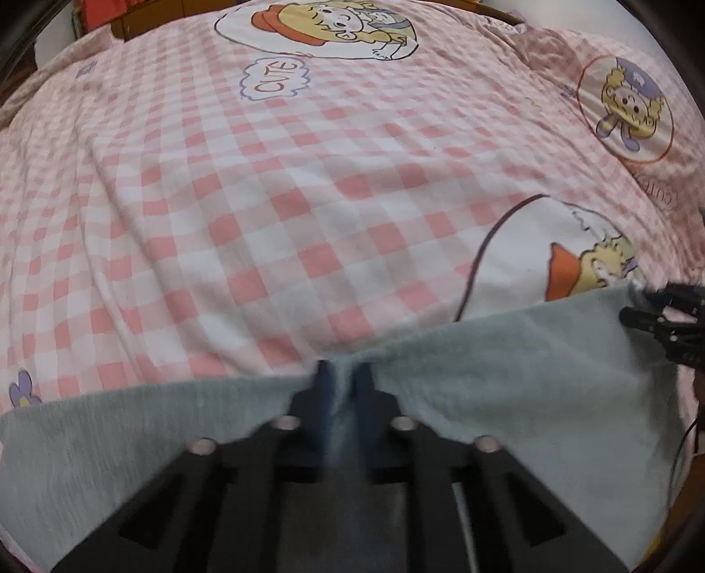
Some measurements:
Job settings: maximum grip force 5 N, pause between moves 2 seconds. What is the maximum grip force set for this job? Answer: The maximum grip force is 5 N.
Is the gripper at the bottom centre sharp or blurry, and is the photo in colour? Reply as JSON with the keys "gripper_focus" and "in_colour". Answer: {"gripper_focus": "blurry", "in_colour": true}
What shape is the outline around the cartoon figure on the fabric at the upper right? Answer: It is roughly round.
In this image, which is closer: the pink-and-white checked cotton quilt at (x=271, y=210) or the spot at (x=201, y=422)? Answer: The spot at (x=201, y=422)
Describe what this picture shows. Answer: A dark gripper is held over a plain grey-green cloth and a pink-and-white checked fabric printed with cartoon characters, with another dark gripper partly visible at the right edge.
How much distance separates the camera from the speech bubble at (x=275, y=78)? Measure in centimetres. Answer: 22.3 centimetres
